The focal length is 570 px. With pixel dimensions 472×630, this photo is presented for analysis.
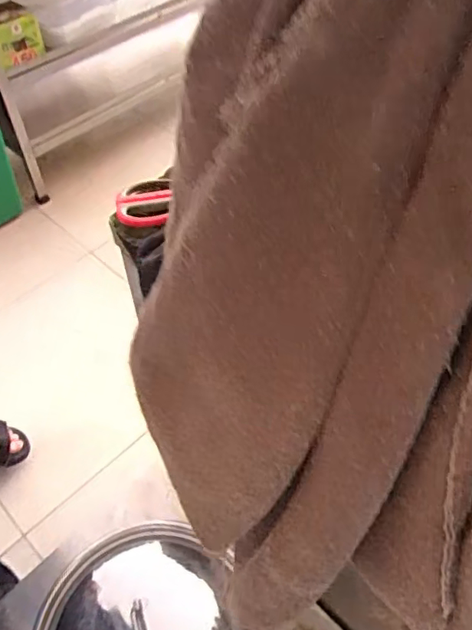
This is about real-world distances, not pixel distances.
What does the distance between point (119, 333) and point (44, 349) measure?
20.0 cm

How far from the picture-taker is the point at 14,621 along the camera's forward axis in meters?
0.931

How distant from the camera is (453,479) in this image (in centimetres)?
19.7

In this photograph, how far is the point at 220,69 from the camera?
7.25 inches

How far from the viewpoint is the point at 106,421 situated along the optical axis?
1387 mm

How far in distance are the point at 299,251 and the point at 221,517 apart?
0.463 ft

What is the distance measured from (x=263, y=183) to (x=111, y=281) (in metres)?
1.569

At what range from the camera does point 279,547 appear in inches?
9.91

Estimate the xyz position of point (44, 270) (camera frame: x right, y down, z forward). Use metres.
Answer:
(-0.578, -0.135, 1.713)

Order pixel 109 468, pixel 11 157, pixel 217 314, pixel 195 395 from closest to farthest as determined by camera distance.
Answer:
pixel 217 314 < pixel 195 395 < pixel 109 468 < pixel 11 157

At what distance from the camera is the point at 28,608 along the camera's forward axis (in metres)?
0.938

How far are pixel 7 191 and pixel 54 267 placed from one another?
11.10 inches

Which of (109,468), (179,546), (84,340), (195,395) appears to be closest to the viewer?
(195,395)

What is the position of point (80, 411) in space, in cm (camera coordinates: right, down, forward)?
(-37.8, 23.4, 140.1)

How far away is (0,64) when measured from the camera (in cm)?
153.1

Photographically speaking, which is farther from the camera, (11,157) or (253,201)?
(11,157)

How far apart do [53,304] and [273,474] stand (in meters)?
1.497

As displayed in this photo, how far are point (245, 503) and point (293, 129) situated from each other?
162mm

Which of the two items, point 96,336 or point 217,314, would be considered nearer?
point 217,314

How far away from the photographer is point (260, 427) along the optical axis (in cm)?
21.8

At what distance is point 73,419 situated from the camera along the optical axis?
137.7cm

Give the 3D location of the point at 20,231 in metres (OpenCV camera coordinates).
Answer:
(-0.671, -0.259, 1.765)

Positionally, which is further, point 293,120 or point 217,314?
point 217,314
